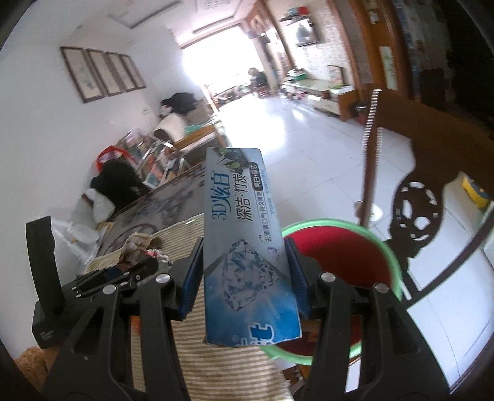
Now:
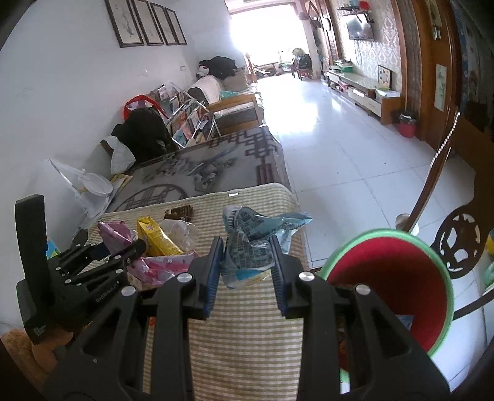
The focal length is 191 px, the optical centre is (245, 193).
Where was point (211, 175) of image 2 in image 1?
[174, 209]
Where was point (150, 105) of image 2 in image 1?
[120, 154]
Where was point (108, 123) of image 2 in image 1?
[85, 177]
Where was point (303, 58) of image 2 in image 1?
[259, 76]
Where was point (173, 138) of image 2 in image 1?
[146, 181]
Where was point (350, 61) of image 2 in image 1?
[302, 68]
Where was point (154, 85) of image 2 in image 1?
[121, 134]
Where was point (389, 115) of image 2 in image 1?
[347, 110]
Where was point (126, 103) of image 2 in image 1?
[98, 157]
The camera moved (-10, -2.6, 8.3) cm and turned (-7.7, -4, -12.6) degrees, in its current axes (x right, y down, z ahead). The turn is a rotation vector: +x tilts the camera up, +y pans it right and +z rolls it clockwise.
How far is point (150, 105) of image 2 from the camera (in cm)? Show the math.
Same point in image 1: (120, 154)
Lens distortion: too large to triangulate
Depth by eye: about 119.8 cm
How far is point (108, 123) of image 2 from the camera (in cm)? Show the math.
Same point in image 1: (85, 177)
Lens distortion: too large to triangulate
Depth by eye: about 89.8 cm
